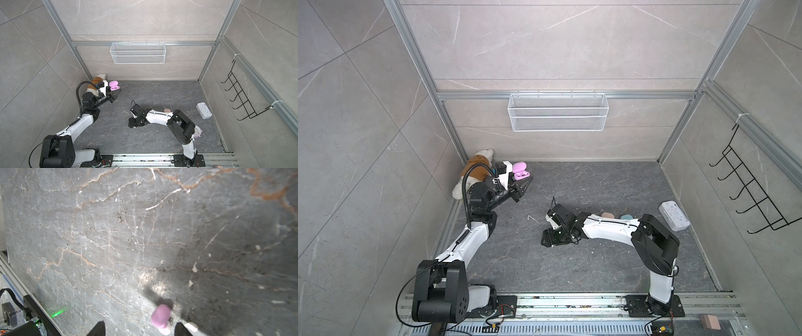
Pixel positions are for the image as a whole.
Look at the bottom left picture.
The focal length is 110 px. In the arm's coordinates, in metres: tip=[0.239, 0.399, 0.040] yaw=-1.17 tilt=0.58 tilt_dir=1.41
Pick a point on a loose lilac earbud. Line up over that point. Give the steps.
Loose lilac earbud: at (161, 316)
Spot straight below the gripper: (153, 312)
Gap right in the image ≈ 0.010 m
Gap up in the image ≈ 0.000 m
Image right, in the arm's axes = (cos(yaw), sin(yaw)) = (cos(-1.17), sin(-1.17)) = (0.390, -0.921)
Image up, in the arm's axes = (-sin(yaw), cos(yaw)) = (0.921, 0.390)
Move = gap right * image right + gap up * image up = 0.010 * (0.390, -0.921) + 0.000 * (0.921, 0.390) = (0.004, -0.009) m
Goal = tip + move = (0.239, 0.399) + (0.004, -0.009) = (0.243, 0.390) m
Length of the move = sqrt(0.004^2 + (-0.009)^2) = 0.010 m
Lined up already (within 0.02 m)? 0.010 < 0.02, so yes
